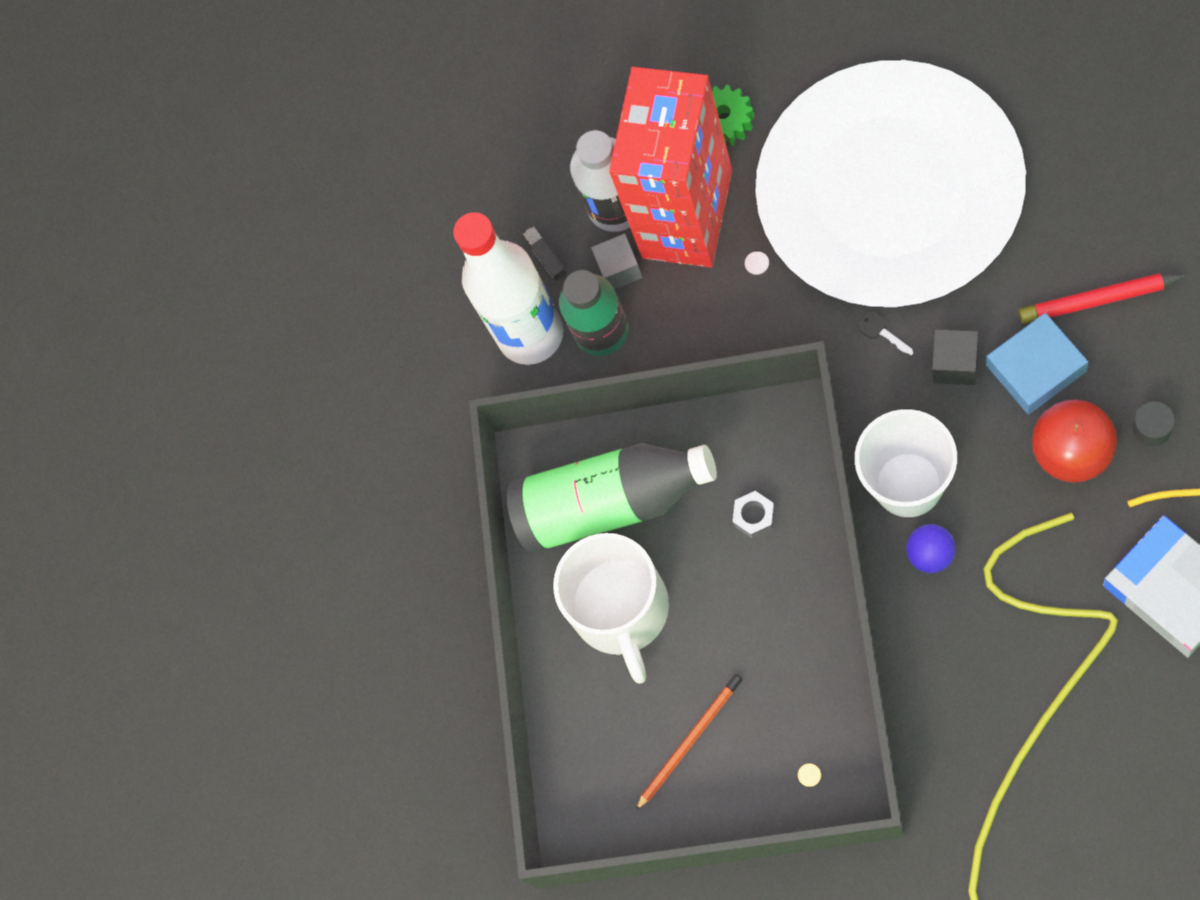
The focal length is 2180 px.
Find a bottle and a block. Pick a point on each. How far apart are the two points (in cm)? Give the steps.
Bottle: pixel (507, 293), depth ≈ 177.2 cm
Block: pixel (955, 357), depth ≈ 181.5 cm
Offset across the image ≈ 37.4 cm
Depth offset = 181.5 - 177.2 = 4.3 cm
Total distance = √(offset across the image² + depth offset²) = √(37.4² + 4.3²) = 37.6 cm
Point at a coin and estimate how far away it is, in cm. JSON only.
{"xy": [756, 263], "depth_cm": 190.5}
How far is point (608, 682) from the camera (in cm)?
181.5
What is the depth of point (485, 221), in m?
1.706
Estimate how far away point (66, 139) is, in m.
2.059
